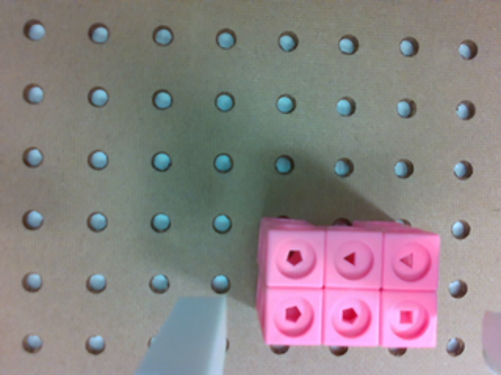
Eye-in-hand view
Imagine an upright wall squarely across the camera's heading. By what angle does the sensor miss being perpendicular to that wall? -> ~4 deg
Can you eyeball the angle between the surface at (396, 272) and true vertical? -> ~72 deg
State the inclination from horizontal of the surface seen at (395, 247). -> ~11 deg
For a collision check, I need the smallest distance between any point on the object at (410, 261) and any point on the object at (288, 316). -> ~2.1cm
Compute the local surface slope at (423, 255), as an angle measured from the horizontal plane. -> ~19 deg
